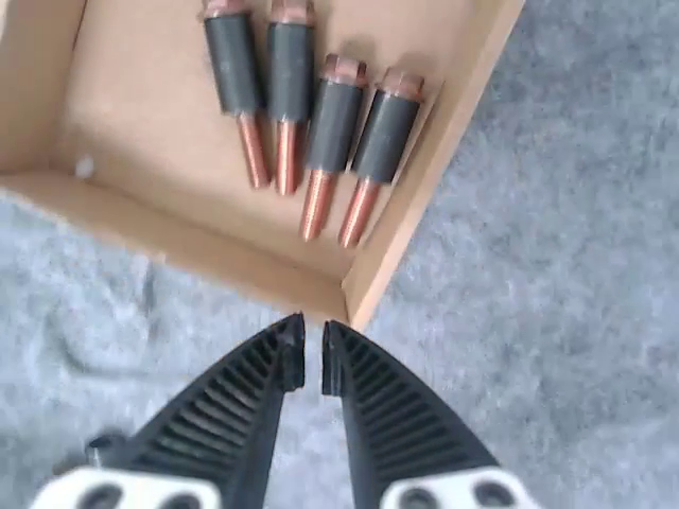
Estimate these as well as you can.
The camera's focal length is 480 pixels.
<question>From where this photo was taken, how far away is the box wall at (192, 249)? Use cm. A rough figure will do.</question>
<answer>I'd say 19 centimeters.</answer>
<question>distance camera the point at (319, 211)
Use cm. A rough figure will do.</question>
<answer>About 20 centimeters.</answer>
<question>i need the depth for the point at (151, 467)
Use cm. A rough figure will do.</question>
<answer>Approximately 8 centimeters.</answer>
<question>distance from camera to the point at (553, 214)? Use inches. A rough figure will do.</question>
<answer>Somewhere near 8 inches.</answer>
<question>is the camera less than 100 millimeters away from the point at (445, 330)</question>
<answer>No</answer>
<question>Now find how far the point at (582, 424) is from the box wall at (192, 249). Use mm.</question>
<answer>197 millimeters</answer>
